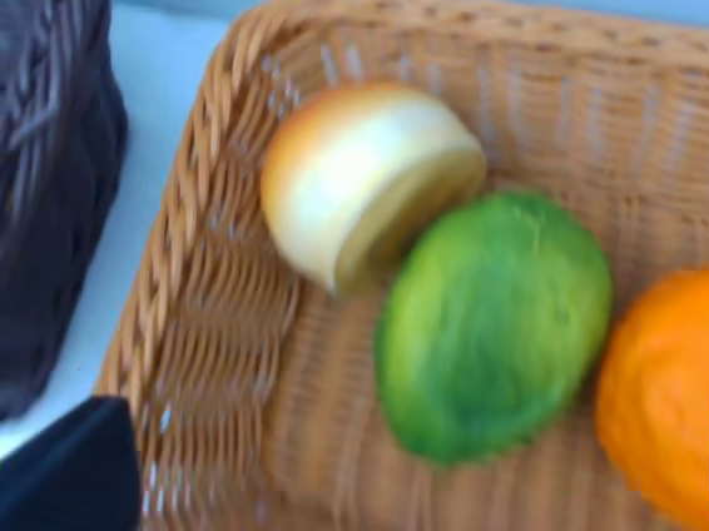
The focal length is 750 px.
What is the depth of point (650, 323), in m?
0.217
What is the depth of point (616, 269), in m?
0.266
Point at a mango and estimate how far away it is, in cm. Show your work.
Location: (490, 321)
Edge pixels: (426, 457), (554, 203)
Size in pixels = sqrt((554 - 426)**2 + (457 - 203)**2) = 284 px
Physical size ~ 8.4 cm
Distance = focal length * physical size / size in pixels = 750 * 8.4 / 284 = 22.2 cm
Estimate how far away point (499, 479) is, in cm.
24.9
